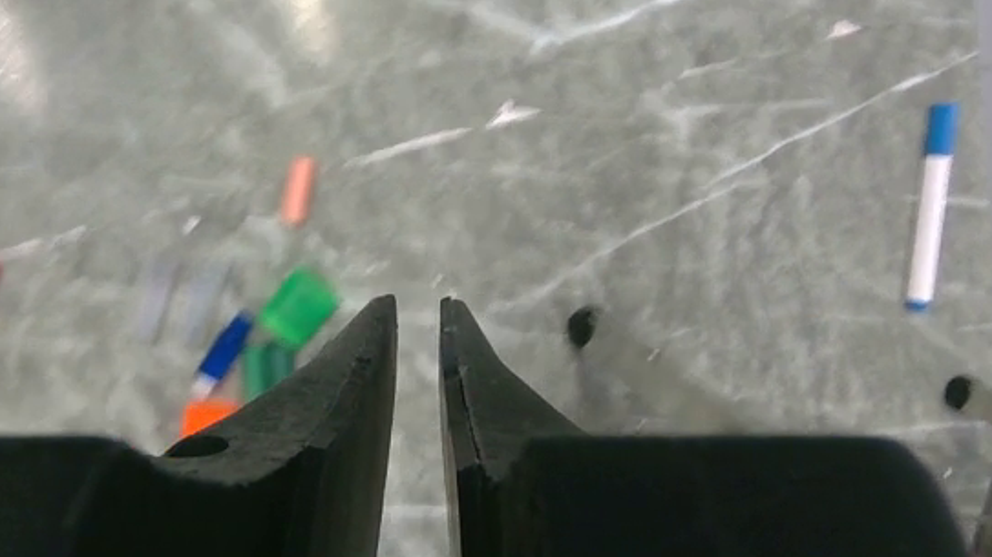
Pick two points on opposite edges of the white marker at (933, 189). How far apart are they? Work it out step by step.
Physical size: about 12.2 cm
Endpoints: (919, 312), (944, 105)
Size in the image = sqrt((944 - 919)^2 + (312 - 105)^2) = 209 px
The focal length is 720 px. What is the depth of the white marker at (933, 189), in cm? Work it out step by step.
Distance from the camera = focal length * physical size / size in the image = 720 * 12.2 / 209 = 42.0 cm
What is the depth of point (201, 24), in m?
0.32
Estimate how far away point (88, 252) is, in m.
0.32
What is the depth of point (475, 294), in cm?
36.8
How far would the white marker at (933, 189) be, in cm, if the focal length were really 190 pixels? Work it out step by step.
Distance from the camera = focal length * physical size / size in the image = 190 * 12.2 / 209 = 11.1 cm
